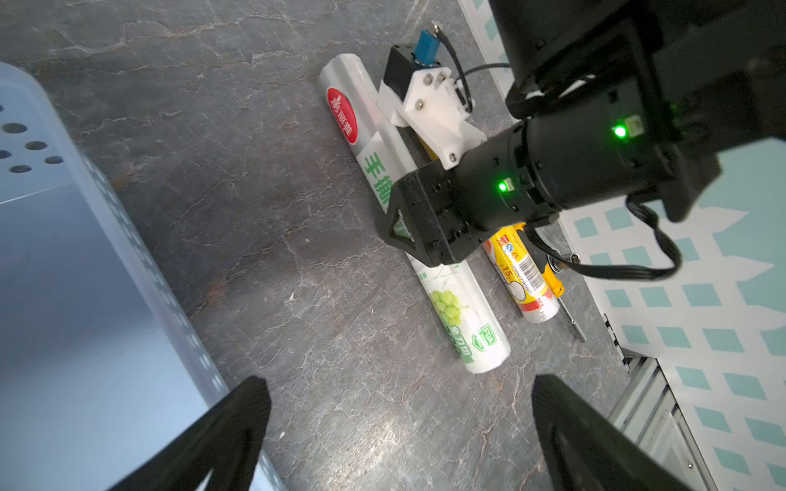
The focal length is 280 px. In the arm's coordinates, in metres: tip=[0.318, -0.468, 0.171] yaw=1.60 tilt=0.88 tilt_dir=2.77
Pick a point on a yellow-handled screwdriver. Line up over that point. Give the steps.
Yellow-handled screwdriver: at (557, 281)
Spot straight below the gripper: (315, 360)
Error right in the picture ≈ 0.278 m
Error up in the picture ≈ 0.078 m
Picture right, in the arm's axes = (cos(yaw), sin(yaw)) = (cos(1.60), sin(1.60)) = (-0.029, 1.000)
Picture up, in the arm's axes = (-sin(yaw), cos(yaw)) = (-1.000, -0.029)
Move = error right * picture right + error up * picture up = 0.278 * (-0.029, 1.000) + 0.078 * (-1.000, -0.029) = (-0.086, 0.276) m
New position = tip + move = (0.318, -0.468) + (-0.086, 0.276) = (0.232, -0.192) m
Distance to move = sqrt((-0.086)^2 + 0.276^2) = 0.289 m
Lined up to begin with (within 0.02 m)? 0.289 >= 0.02, so no
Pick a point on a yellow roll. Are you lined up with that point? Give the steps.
Yellow roll: at (522, 281)
Spot straight below the gripper: (315, 360)
Error right in the picture ≈ 0.209 m
Error up in the picture ≈ 0.072 m
Picture right, in the arm's axes = (cos(yaw), sin(yaw)) = (cos(1.60), sin(1.60)) = (-0.029, 1.000)
Picture up, in the arm's axes = (-sin(yaw), cos(yaw)) = (-1.000, -0.029)
Move = error right * picture right + error up * picture up = 0.209 * (-0.029, 1.000) + 0.072 * (-1.000, -0.029) = (-0.078, 0.207) m
New position = tip + move = (0.318, -0.468) + (-0.078, 0.207) = (0.240, -0.261) m
Distance to move = sqrt((-0.078)^2 + 0.207^2) = 0.221 m
Lined up (within 0.02 m)? 0.221 >= 0.02, so no
